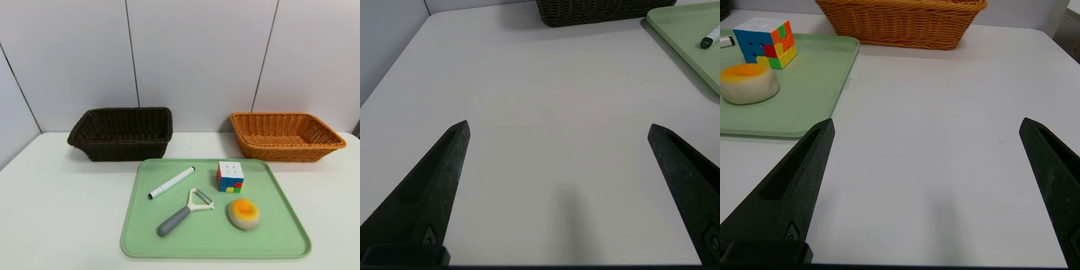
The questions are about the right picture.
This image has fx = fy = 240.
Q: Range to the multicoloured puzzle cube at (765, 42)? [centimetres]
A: The depth is 34 cm.
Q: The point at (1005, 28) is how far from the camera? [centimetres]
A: Approximately 55 cm.
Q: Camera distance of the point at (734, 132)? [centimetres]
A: 26 cm from the camera.
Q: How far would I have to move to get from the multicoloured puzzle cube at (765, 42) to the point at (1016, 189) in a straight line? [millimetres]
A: Best guess: 364 mm.
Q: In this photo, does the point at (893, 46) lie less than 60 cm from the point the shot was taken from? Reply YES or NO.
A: YES
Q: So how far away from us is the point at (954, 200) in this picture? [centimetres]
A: I'd say 21 cm.
